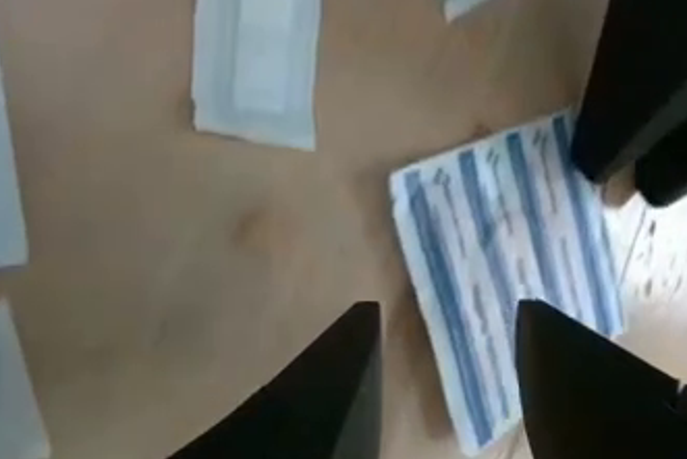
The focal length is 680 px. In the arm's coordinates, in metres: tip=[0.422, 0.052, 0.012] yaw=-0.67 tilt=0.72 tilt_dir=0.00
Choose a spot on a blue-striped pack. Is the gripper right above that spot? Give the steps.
Blue-striped pack: at (497, 204)
Spot straight below the gripper: (385, 325)
Gap right in the picture ≈ 0.029 m
Gap up in the picture ≈ 0.025 m
Picture right, in the arm's axes = (cos(yaw), sin(yaw)) = (cos(-0.67), sin(-0.67)) = (0.784, -0.621)
Picture up, in the arm's axes = (-sin(yaw), cos(yaw)) = (0.621, 0.784)
Move = gap right · picture right + gap up · picture up = 0.029 · (0.784, -0.621) + 0.025 · (0.621, 0.784) = (0.038, 0.002) m
New position = tip + move = (0.422, 0.052) + (0.038, 0.002) = (0.460, 0.054) m
Distance to move = √(0.038² + 0.002²) = 0.038 m
Lined up (within 0.02 m)? 0.038 ≥ 0.02, so no
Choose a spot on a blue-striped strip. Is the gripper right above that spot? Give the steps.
Blue-striped strip: at (424, 219)
Spot straight below the gripper: (385, 325)
Gap right in the picture ≈ 0.009 m
Gap up in the picture ≈ 0.021 m
Picture right, in the arm's axes = (cos(yaw), sin(yaw)) = (cos(-0.67), sin(-0.67)) = (0.784, -0.621)
Picture up, in the arm's axes = (-sin(yaw), cos(yaw)) = (0.621, 0.784)
Move = gap right · picture right + gap up · picture up = 0.009 · (0.784, -0.621) + 0.021 · (0.621, 0.784) = (0.020, 0.011) m
New position = tip + move = (0.422, 0.052) + (0.020, 0.011) = (0.442, 0.063) m
Distance to move = √(0.020² + 0.011²) = 0.023 m
Lined up (within 0.02 m)? 0.023 ≥ 0.02, so no
